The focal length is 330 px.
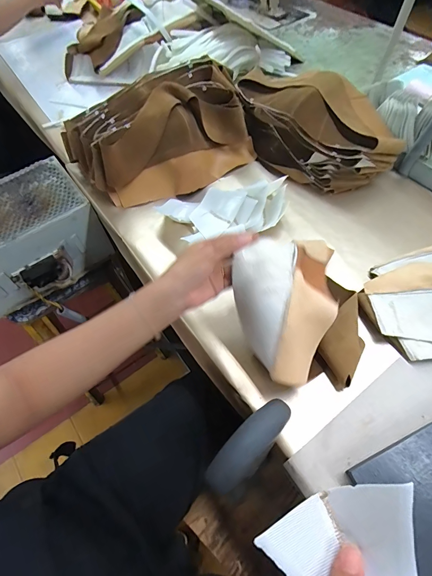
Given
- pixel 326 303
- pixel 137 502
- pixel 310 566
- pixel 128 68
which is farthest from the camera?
pixel 128 68

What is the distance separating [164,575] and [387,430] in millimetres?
363

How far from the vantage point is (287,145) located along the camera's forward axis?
63.8cm

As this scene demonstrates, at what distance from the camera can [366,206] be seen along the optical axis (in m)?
0.617

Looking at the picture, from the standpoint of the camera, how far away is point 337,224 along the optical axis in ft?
1.953

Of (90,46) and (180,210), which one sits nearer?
(180,210)

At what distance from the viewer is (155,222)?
608 mm

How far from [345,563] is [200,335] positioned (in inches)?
12.25

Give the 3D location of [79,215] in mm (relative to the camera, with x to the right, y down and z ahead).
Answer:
(-275, -147, 664)

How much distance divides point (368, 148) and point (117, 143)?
0.428m

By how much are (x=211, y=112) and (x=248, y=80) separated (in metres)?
0.104

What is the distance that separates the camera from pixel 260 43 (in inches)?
32.48

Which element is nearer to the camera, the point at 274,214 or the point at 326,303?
the point at 326,303

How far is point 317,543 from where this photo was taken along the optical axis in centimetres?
24.2

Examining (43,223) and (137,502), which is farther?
(43,223)

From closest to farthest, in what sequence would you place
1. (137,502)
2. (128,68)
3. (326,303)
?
(326,303) → (137,502) → (128,68)

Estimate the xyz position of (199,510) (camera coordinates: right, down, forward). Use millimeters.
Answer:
(-27, 374, 556)

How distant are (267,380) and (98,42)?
939 millimetres

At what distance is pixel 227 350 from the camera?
481mm

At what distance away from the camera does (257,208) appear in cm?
55.9

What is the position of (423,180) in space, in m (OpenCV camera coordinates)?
(0.392, -0.203, 0.624)

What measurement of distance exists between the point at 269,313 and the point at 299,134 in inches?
14.28

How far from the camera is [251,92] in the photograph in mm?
660
